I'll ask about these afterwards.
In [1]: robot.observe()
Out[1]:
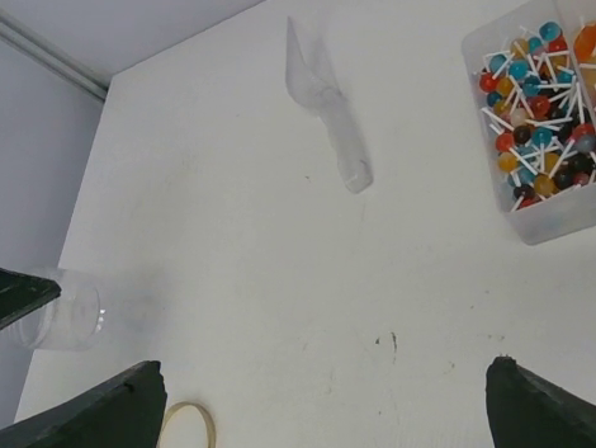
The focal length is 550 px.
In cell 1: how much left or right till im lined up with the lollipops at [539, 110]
15.7 cm right, roughly.
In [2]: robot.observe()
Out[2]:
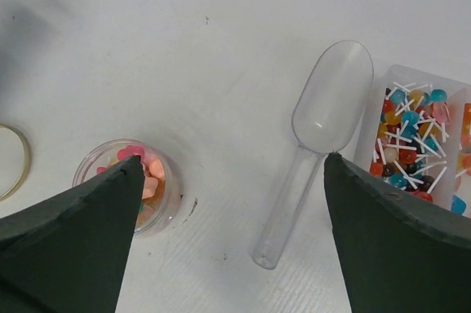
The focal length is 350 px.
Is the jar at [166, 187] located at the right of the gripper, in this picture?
no
